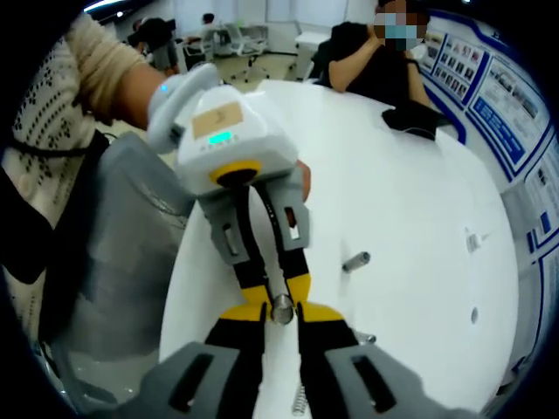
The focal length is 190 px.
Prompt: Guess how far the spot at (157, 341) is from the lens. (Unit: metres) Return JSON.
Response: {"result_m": 0.216}

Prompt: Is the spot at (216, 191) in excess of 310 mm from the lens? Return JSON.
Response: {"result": false}

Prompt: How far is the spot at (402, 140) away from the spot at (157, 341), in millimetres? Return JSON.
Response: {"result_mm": 723}

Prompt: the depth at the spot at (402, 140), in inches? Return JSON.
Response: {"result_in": 15.4}

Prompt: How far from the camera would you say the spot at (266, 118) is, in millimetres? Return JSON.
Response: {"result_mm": 77}

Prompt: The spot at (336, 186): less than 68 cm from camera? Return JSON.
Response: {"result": true}

